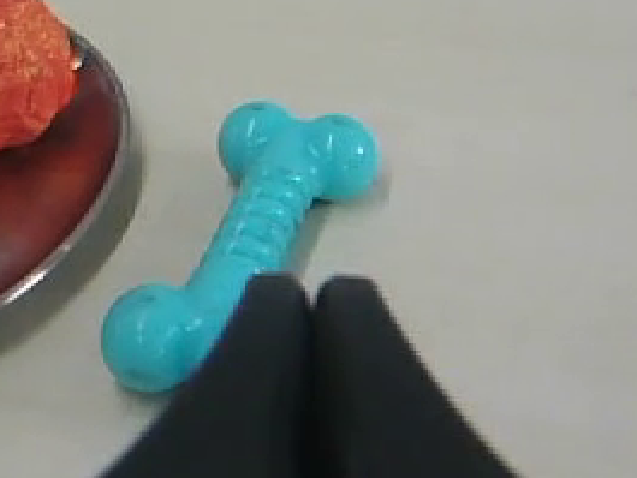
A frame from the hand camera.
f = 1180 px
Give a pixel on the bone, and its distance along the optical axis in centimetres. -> (241, 234), 38.6 cm
